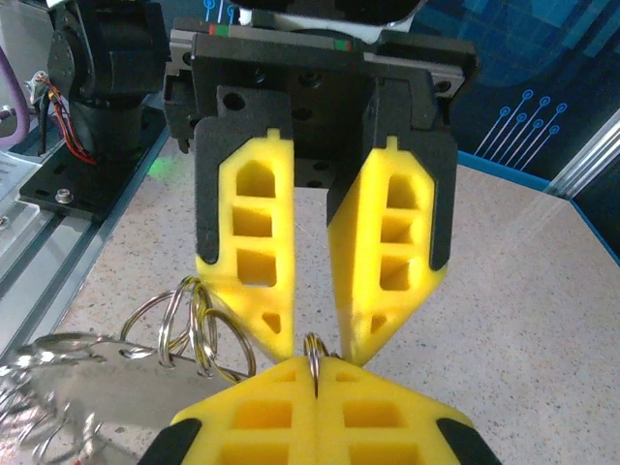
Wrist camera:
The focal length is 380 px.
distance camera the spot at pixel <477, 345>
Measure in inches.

Around 14.9 inches

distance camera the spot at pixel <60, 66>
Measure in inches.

Around 11.9 inches

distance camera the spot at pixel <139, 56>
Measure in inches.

Around 12.1 inches

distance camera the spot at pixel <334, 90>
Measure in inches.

Around 4.4 inches

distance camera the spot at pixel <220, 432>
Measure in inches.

Around 2.4 inches

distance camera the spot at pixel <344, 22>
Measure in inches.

Around 4.4 inches

